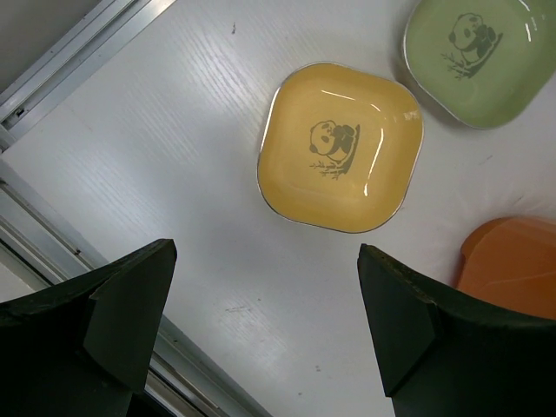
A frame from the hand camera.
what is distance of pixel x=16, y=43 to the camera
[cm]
28.3 cm

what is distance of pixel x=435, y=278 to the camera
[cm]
38.8 cm

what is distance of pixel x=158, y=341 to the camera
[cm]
37.6 cm

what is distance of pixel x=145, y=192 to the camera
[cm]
33.0 cm

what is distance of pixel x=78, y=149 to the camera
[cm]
31.4 cm

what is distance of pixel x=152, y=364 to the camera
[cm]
38.4 cm

